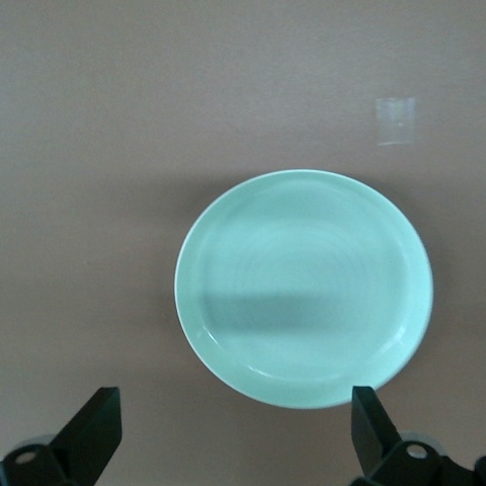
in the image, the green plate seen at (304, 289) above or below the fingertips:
above
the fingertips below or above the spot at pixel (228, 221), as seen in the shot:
below
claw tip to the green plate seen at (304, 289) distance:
144 mm
